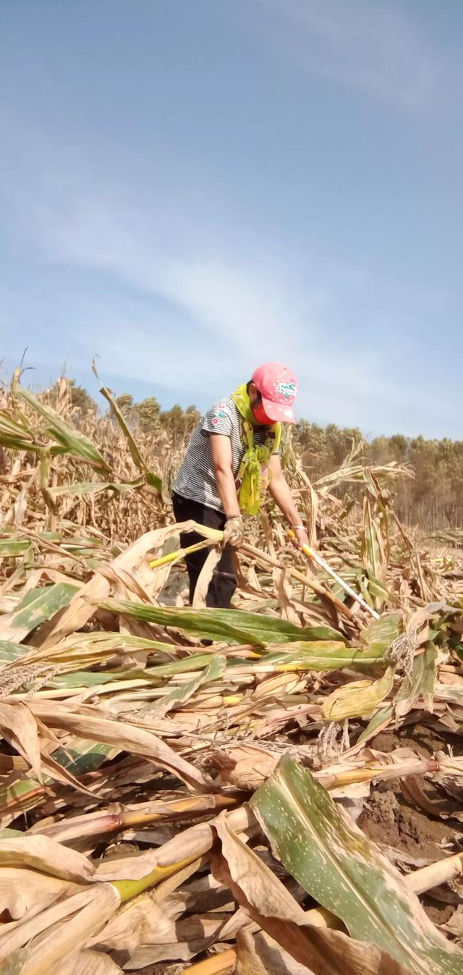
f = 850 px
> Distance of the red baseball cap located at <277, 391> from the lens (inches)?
Estimated at 140 in.
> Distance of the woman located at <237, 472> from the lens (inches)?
Estimated at 150 in.
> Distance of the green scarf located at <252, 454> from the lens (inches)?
Estimated at 145 in.
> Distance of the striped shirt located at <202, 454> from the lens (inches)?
Estimated at 148 in.
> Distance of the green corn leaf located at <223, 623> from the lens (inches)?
Estimated at 92 in.
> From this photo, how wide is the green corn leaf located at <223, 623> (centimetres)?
About 8 cm across.
